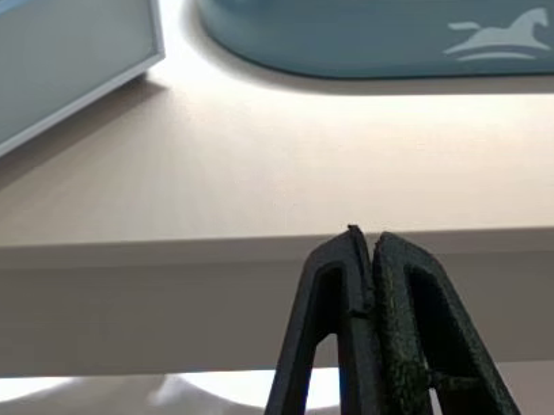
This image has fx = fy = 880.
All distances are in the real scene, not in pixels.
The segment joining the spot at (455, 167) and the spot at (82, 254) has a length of 184 mm.
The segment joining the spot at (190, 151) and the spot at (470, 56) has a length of 163 mm.
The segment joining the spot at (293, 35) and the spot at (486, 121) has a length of 115 mm.
